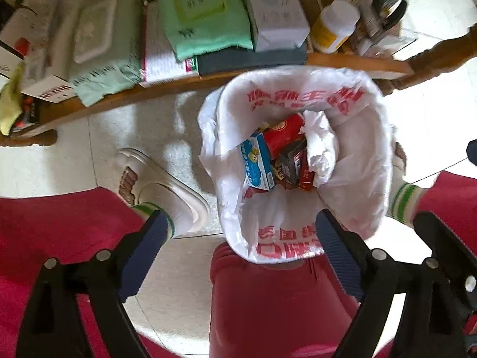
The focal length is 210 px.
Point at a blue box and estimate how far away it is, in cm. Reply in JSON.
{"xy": [256, 164], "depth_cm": 38.8}
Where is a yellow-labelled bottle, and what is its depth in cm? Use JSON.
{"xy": [335, 27], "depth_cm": 20.8}
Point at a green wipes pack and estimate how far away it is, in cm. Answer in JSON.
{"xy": [205, 14], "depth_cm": 21.2}
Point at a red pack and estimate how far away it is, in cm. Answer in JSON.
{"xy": [282, 133], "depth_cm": 35.6}
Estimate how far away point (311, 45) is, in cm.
27.2
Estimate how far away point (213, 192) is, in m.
0.45
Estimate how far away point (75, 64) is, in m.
0.20
